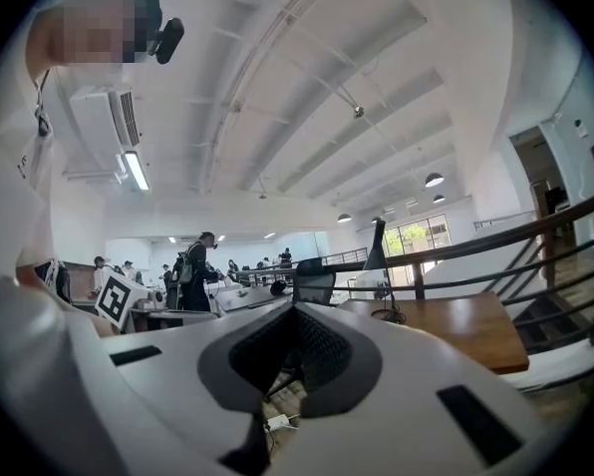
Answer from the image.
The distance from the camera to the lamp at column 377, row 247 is 0.74 m.
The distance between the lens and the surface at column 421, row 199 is 5.50 m.
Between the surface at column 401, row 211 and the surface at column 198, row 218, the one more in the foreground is the surface at column 198, row 218.
